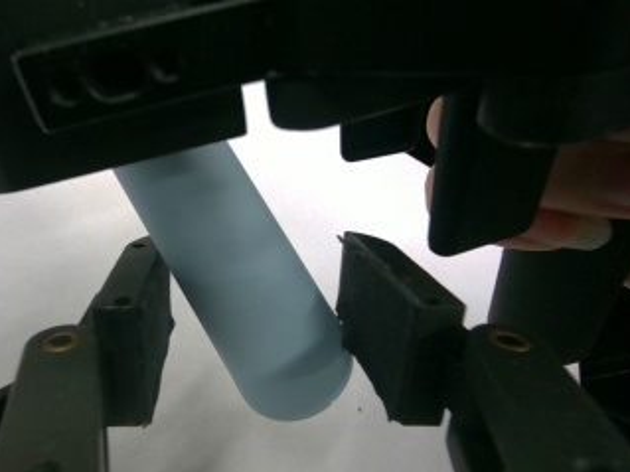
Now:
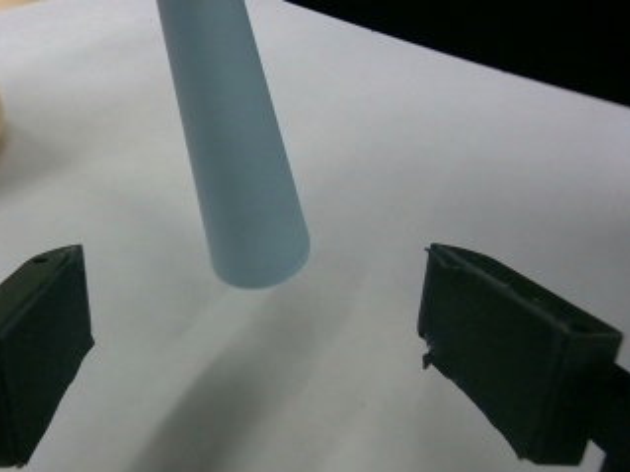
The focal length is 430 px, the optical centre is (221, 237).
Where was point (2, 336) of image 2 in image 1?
on the gripper
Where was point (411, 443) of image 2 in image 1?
out of view
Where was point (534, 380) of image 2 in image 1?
on the gripper
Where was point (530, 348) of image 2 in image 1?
on the gripper
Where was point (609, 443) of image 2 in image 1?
on the gripper
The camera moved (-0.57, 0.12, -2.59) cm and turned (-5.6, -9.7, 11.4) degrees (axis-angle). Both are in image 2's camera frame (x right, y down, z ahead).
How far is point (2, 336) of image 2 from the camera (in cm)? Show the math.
In image 1: it moves with the camera, so can't triangulate
Estimated depth ≈ 6.5 cm
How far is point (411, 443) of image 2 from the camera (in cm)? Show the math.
In image 1: out of view, so can't triangulate
Estimated depth ≈ 14.9 cm
